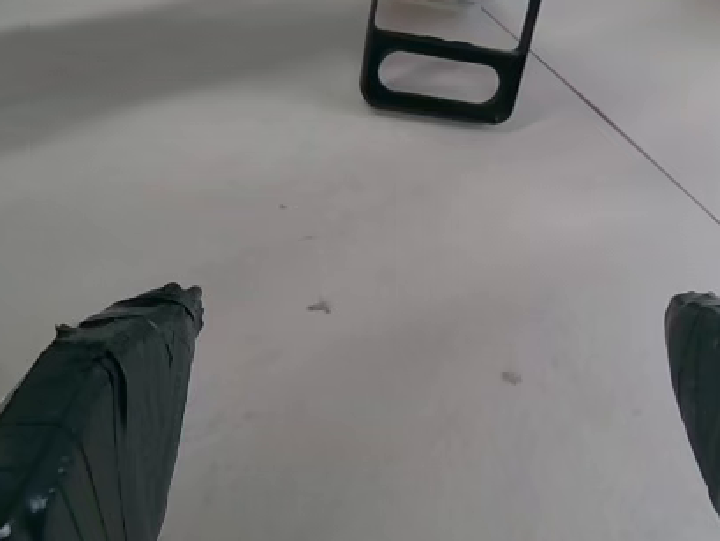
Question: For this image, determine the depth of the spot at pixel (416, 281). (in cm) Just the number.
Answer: 27.1

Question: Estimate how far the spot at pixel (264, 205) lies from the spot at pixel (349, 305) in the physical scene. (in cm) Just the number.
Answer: 5.7

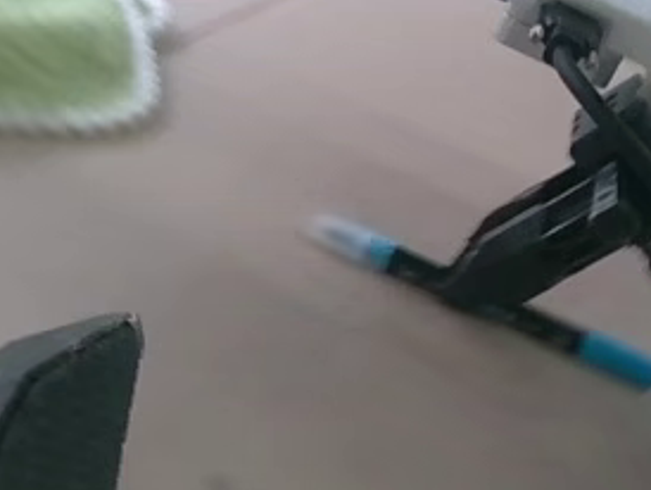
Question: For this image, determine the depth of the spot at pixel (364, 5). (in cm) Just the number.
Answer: 60.0

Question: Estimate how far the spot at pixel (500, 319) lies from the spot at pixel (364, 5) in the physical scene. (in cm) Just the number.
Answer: 31.5

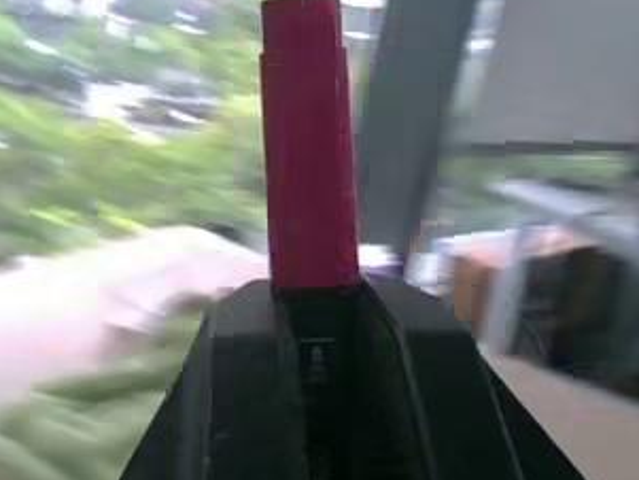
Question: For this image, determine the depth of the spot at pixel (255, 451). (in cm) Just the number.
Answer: 6.5

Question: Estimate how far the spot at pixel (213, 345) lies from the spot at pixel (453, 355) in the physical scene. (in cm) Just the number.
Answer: 2.3

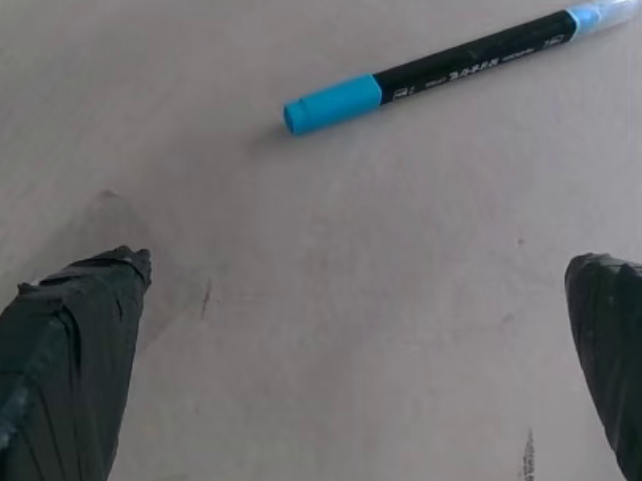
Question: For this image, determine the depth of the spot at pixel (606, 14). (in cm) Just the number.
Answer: 22.9

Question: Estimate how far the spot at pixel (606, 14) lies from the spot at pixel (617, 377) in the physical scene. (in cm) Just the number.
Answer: 18.6

